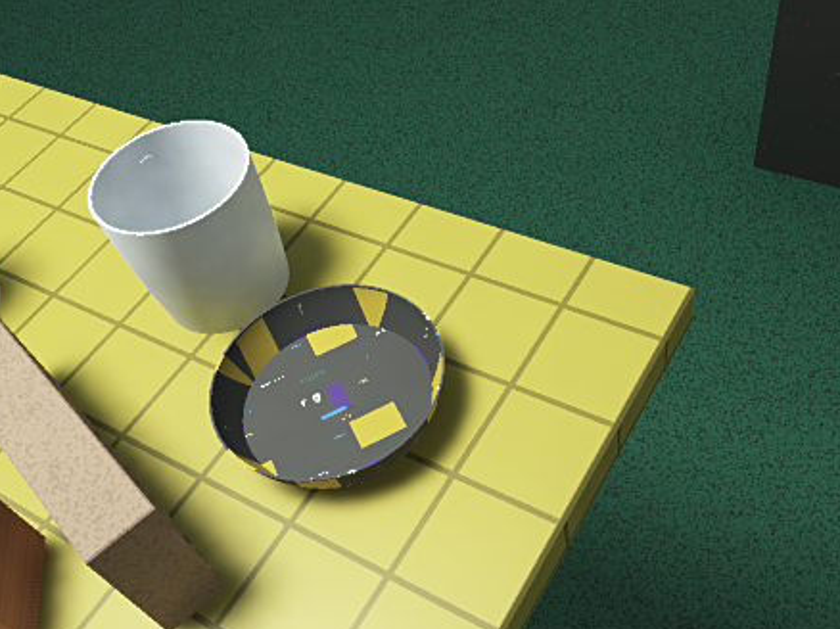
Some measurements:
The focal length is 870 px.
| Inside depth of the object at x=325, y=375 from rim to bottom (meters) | 0.021 |
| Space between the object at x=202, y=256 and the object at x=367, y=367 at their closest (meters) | 0.019 |
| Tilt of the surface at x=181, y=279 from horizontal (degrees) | 87 |
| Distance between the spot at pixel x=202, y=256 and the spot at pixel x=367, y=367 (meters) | 0.095 |
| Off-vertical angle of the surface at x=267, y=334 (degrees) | 21 |
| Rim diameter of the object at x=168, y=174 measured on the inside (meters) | 0.079 |
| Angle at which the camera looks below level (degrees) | 48 |
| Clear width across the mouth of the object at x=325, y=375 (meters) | 0.112 |
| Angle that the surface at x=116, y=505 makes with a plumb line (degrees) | 90 |
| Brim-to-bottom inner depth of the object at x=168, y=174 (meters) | 0.078 |
